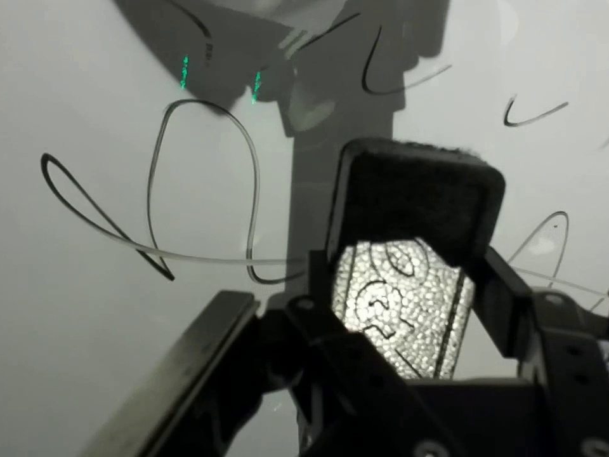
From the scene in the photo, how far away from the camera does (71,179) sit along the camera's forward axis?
0.794 feet

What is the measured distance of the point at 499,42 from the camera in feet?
0.913

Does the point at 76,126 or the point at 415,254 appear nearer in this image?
the point at 415,254

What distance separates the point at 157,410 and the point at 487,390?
6.4 cm

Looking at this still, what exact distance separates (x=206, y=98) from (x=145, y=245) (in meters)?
0.086

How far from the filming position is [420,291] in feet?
0.523

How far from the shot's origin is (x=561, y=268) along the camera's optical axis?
313 mm

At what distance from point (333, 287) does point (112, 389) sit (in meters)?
0.183

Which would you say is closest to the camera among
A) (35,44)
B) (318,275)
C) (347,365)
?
(347,365)

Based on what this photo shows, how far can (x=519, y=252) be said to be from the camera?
0.304 meters

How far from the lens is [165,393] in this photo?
0.296 feet

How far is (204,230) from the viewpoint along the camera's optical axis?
0.859 feet

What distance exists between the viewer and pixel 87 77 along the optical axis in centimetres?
23.8

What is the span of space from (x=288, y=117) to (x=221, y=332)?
17.6 centimetres

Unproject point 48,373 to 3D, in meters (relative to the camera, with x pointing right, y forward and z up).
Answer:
(-0.140, 0.261, -0.080)

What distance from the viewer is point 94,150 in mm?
242

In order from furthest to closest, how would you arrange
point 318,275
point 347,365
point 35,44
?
point 35,44
point 318,275
point 347,365

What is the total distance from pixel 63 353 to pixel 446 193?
0.223 metres

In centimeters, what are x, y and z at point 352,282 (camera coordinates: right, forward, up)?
(1.6, 15.7, -1.8)

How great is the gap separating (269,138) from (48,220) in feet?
0.399

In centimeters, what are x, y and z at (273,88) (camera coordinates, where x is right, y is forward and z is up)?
(-1.7, 25.8, 7.7)

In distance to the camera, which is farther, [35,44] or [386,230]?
[35,44]
